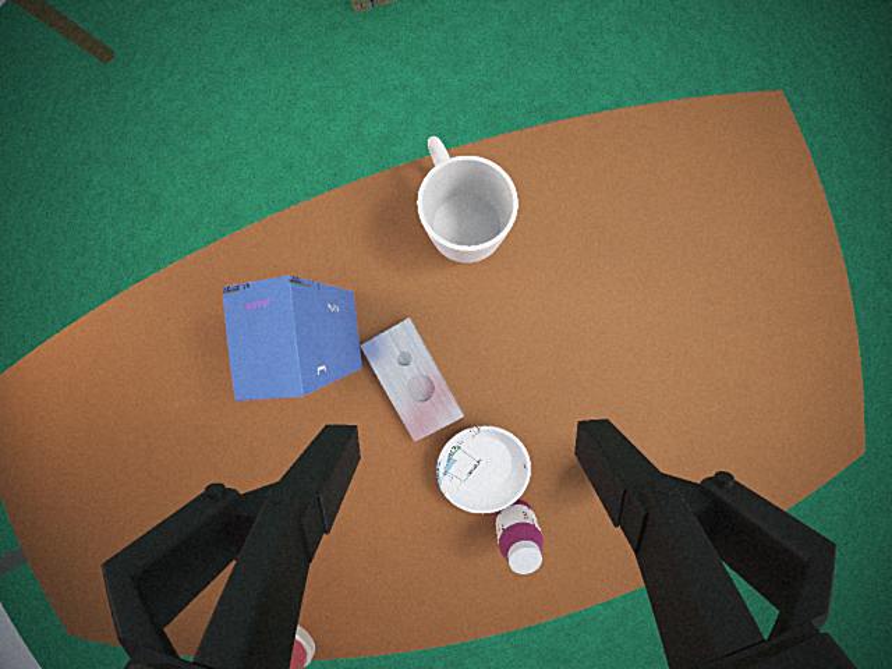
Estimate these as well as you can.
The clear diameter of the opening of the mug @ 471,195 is 3.0in.
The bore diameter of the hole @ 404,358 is 0.6in.
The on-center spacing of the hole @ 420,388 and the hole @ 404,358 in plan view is 1.3in.
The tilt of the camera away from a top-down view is 3°.
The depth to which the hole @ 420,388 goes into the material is 0.5in.
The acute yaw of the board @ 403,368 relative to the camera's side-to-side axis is 61°.
